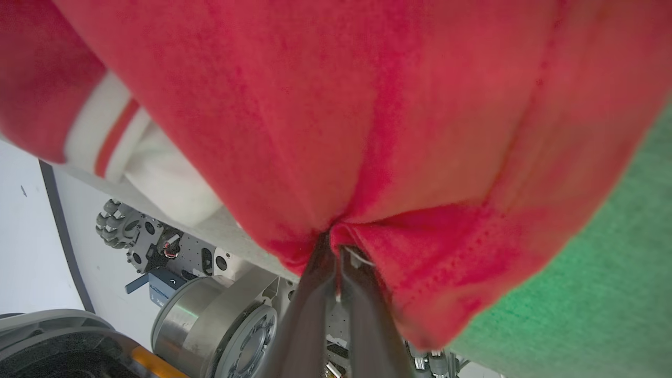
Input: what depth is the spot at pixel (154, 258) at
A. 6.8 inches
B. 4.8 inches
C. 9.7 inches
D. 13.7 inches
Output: D
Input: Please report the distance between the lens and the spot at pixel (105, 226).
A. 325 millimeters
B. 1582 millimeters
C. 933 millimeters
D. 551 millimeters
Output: A
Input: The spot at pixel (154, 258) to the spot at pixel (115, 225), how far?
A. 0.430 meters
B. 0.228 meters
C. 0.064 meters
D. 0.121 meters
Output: C
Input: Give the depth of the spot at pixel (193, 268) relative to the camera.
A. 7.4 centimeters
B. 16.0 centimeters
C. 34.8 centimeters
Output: C
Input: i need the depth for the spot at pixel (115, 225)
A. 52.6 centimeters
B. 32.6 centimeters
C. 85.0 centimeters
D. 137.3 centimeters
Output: B
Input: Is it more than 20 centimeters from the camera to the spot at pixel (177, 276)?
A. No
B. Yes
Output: B
